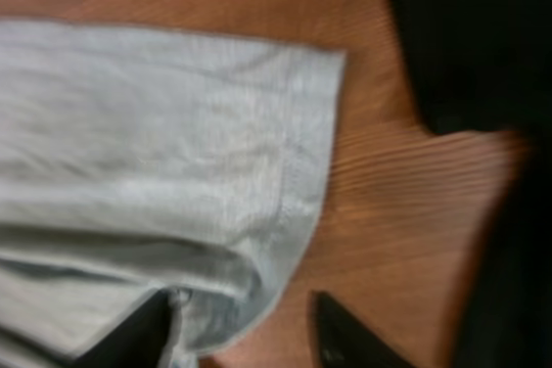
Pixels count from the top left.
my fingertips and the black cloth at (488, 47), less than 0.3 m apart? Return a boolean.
true
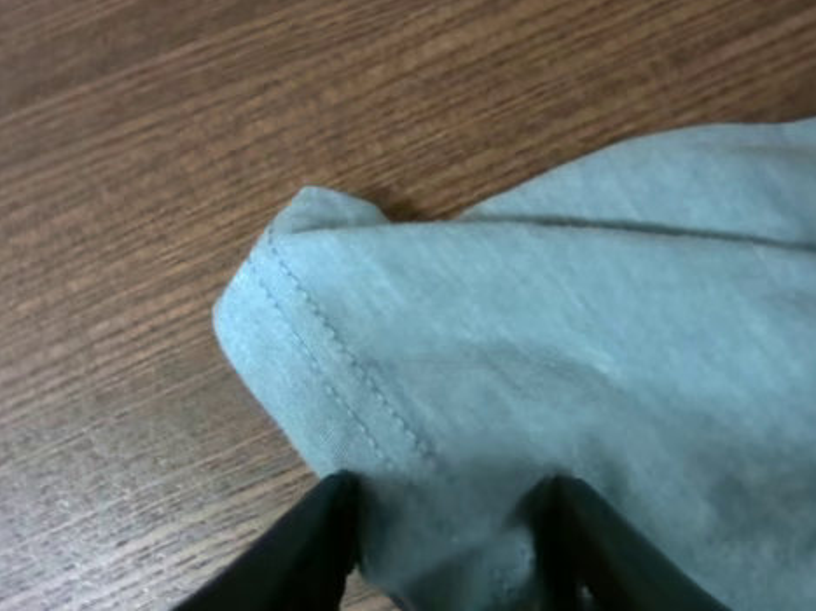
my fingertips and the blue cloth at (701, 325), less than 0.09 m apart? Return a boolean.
true
